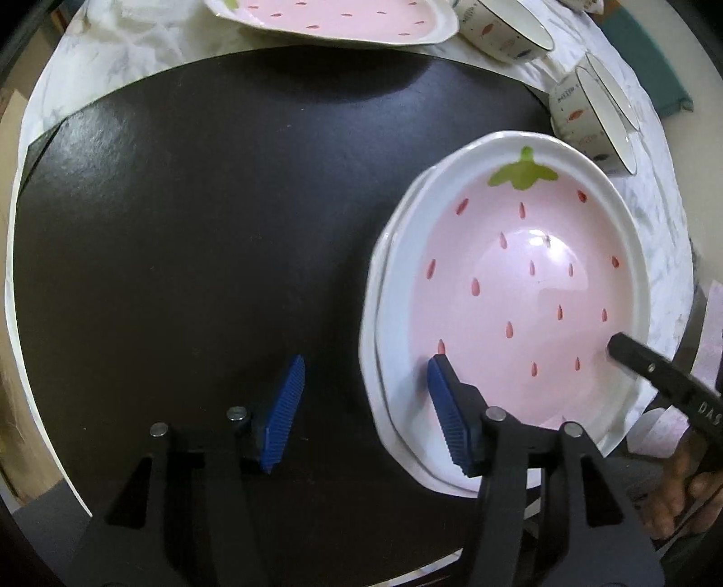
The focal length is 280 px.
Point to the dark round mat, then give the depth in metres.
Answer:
[203, 225], 0.113 metres

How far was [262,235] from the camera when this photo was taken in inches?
4.78

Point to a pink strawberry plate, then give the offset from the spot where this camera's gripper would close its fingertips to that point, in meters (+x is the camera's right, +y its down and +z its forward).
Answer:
(533, 297), offset (0.097, -0.031, 0.007)

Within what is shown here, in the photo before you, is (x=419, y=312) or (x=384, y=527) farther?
(x=384, y=527)

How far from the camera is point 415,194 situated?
10.1 centimetres

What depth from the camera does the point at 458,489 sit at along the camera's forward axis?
0.331 feet

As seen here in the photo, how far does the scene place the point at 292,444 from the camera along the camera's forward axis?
12.2cm

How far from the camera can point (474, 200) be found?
0.117 metres

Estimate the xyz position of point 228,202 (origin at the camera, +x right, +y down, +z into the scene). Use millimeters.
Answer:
(-64, -41, 117)

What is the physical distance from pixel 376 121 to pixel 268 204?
79 mm

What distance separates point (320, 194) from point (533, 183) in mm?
115

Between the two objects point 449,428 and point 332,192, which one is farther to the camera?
point 332,192

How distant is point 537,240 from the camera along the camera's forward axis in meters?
0.138

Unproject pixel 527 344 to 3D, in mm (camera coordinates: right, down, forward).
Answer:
(93, 31, 137)

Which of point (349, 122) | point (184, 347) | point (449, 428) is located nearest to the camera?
point (449, 428)

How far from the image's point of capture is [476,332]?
0.429 ft

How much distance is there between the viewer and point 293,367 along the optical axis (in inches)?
4.21

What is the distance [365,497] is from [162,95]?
27.1 centimetres

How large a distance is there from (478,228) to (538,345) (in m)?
0.079
